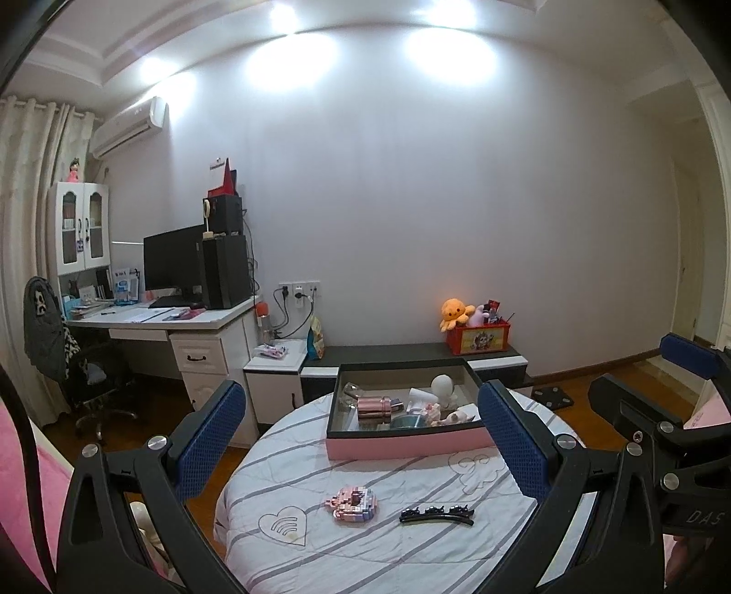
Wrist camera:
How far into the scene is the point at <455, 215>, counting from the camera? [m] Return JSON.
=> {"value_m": 1.5}
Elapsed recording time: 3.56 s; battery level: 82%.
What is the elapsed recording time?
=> 3.56 s
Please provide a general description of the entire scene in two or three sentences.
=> The photo shows a brightly lit room with a round, cloth-covered table in the foreground, on which there are an open box of assorted items, a small pink object and a black hair clip. Behind it, a white desk holds a computer monitor and black speakers, and a low cabinet along the wall supports a red box and an orange plush toy. Dark gripper arms with blue pads are visible at the sides of the view.
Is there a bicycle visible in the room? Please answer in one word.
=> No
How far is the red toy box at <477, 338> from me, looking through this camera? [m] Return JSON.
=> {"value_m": 1.4}
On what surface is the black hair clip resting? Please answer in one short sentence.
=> It is resting on a round table covered with a white striped cloth.
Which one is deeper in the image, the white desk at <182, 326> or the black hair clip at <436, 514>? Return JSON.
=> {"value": "white desk"}
